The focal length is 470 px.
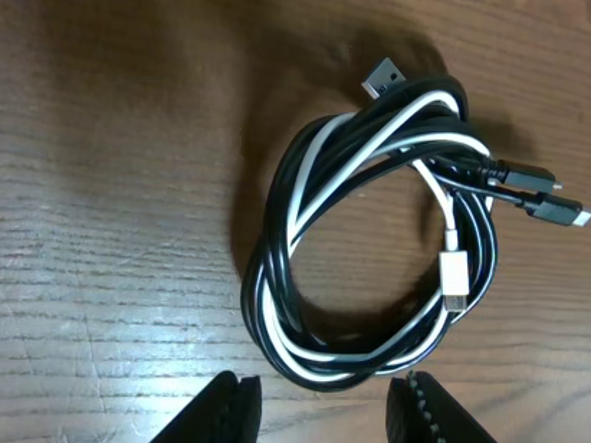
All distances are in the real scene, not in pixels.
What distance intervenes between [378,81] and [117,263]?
0.108 m

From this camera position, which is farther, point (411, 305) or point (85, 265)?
point (411, 305)

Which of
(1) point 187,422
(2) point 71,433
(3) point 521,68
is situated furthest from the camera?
(3) point 521,68

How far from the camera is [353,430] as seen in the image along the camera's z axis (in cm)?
21.8

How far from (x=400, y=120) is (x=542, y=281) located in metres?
0.149

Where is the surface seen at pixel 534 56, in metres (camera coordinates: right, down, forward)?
(0.102, -0.071, 0.194)

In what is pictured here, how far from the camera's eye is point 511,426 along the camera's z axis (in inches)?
10.10

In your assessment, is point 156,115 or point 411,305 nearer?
point 156,115

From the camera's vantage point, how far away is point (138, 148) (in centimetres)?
15.4

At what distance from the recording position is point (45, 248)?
0.153 m

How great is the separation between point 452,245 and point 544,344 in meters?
0.122

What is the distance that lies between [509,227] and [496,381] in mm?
88

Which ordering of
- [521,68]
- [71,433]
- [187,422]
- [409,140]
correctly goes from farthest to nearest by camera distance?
[521,68] > [71,433] > [409,140] > [187,422]

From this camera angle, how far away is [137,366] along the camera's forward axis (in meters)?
0.174

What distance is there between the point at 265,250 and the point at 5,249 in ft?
0.267

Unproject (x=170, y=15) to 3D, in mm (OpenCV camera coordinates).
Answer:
(-38, -63, 147)

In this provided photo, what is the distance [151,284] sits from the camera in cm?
16.7

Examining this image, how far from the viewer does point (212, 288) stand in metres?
0.175

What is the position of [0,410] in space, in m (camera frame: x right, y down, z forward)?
(-0.100, 0.064, 0.163)

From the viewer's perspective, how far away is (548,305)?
239mm

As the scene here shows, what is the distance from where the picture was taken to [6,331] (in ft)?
0.512

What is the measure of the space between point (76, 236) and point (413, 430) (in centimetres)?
12.2

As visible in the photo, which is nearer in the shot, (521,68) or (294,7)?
(294,7)
